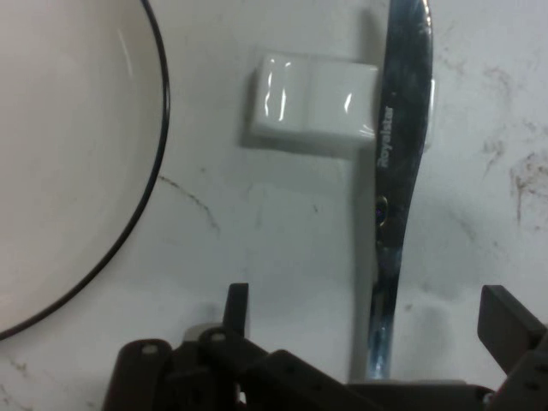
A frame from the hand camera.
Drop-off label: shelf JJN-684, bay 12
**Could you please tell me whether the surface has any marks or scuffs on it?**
Yes, it does.

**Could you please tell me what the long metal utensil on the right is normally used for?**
It is normally used for cutting or spreading food at the table.

**Tell me the distance from the viewpoint to point (17, 312). No need to be exact.**
0.18 metres.

**How far is point (72, 366) from me, looking through this camera? No need to be exact.**
0.20 metres.

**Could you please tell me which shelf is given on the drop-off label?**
The shelf given on the label is JJN-684.

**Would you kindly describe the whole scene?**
A shiny metal knife lies across a small glossy white object on a scuffed white surface. Part of a round white dish with a dark rim is visible on the left. Black gripper parts appear along the bottom and right edges.

**Guess how far the knife @ (396, 180) is from the lens. No need to be exact.**
0.20 metres.

